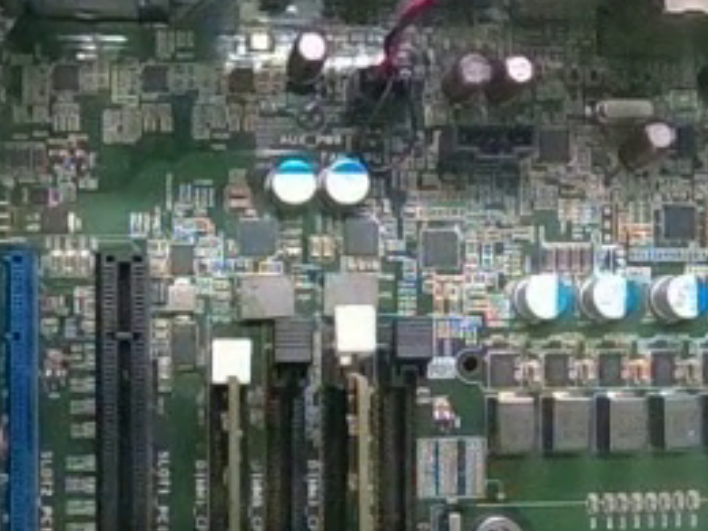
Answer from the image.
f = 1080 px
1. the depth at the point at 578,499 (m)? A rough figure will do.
0.20 m.
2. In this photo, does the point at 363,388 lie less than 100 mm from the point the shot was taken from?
No.
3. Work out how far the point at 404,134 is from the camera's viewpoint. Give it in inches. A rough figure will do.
8 in.
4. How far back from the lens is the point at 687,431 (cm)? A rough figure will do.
20 cm.
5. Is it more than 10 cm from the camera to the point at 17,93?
Yes.
